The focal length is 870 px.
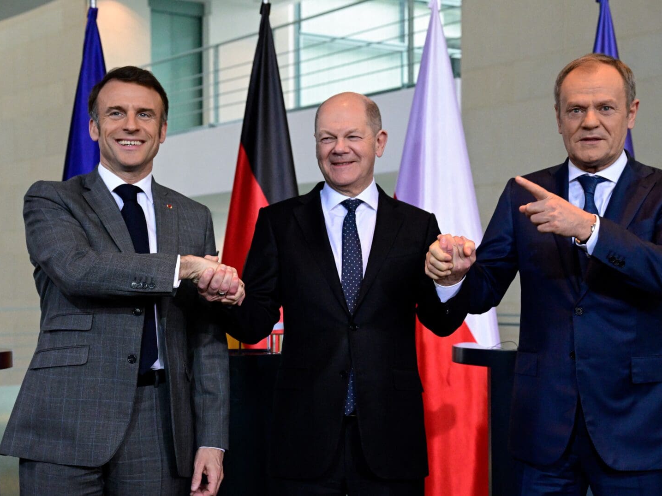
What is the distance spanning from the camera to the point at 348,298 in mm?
2449

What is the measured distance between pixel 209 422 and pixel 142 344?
289 mm

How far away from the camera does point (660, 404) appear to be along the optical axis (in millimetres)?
2019

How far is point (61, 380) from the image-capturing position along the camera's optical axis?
84.3 inches

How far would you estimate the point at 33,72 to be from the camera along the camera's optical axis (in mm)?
10751

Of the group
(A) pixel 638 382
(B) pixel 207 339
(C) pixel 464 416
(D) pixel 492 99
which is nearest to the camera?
(A) pixel 638 382

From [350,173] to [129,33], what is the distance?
9.50m

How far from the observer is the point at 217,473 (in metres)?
2.29

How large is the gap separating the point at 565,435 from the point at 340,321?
676mm

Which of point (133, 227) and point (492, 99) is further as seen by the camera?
point (492, 99)

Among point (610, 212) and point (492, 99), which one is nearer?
point (610, 212)

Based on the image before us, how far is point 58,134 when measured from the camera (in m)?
10.4

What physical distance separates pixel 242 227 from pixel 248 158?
0.37 metres

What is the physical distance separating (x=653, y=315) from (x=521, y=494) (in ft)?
1.75

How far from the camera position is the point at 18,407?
215cm

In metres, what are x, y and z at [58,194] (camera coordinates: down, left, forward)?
(-0.14, 0.72, 2.28)

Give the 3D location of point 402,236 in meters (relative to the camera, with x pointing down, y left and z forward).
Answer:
(-0.03, -0.20, 2.52)

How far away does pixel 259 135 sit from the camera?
4.67 metres

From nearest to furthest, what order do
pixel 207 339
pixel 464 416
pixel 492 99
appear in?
pixel 207 339
pixel 464 416
pixel 492 99

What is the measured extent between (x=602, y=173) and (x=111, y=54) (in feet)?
32.0

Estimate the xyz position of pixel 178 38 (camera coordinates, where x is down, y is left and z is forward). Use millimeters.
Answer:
(-2980, 2166, 12330)

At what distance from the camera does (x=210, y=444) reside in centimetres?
231

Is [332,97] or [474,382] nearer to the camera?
[332,97]
